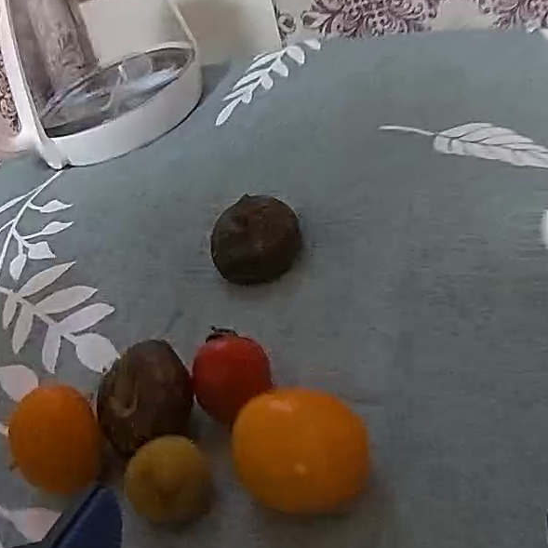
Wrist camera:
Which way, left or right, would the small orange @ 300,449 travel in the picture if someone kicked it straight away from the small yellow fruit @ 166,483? right
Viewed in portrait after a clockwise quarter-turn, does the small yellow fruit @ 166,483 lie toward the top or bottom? top
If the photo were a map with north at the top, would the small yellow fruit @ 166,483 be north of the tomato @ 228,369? no
